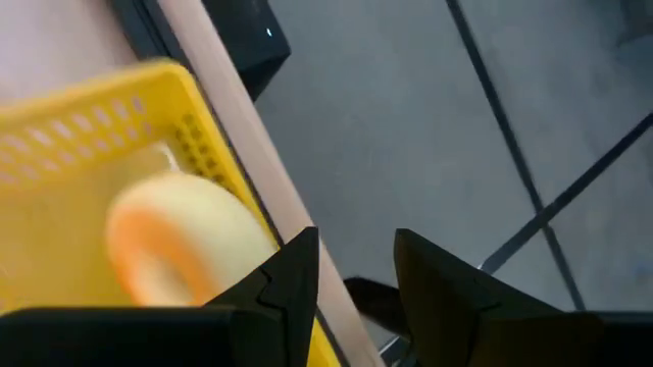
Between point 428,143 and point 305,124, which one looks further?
point 428,143

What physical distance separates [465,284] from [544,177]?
5.960 ft

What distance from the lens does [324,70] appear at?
114.4cm

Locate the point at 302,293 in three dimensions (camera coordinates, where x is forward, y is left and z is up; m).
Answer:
(0.072, 0.005, -0.023)

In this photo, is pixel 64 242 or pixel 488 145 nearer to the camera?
pixel 64 242

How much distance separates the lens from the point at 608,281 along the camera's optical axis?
5.682 feet

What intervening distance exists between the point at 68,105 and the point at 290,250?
3.79 inches

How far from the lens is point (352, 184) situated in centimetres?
115.2

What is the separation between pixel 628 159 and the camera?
74.77 inches

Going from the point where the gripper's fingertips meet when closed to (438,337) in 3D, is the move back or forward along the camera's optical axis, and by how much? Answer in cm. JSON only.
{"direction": "back", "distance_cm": 3.5}

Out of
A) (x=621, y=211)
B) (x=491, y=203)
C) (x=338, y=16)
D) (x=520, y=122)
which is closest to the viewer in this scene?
(x=338, y=16)

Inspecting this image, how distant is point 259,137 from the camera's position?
19.8 centimetres

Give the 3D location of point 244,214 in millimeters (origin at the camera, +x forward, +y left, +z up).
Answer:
(129, 32, -11)

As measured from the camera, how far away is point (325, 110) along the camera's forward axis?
3.721 feet

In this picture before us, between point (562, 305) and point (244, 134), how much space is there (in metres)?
1.89

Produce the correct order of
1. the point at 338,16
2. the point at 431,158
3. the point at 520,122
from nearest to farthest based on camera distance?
the point at 338,16
the point at 431,158
the point at 520,122

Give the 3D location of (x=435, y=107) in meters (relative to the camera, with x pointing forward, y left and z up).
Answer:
(1.333, -0.438, 0.318)

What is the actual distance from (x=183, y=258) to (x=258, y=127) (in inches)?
3.81

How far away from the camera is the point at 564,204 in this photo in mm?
1624

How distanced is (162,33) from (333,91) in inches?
40.37

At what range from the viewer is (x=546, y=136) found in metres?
1.61

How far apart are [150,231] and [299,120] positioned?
993 mm

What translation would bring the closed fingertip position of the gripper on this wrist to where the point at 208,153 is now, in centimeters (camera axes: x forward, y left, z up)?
(3.1, 6.1, 3.2)

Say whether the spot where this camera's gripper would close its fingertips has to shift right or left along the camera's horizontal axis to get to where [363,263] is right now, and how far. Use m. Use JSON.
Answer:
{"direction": "right", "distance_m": 0.117}

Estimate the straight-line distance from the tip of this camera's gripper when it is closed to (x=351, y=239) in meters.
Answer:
1.04

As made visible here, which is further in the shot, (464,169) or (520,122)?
(520,122)

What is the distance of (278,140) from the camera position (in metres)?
1.06
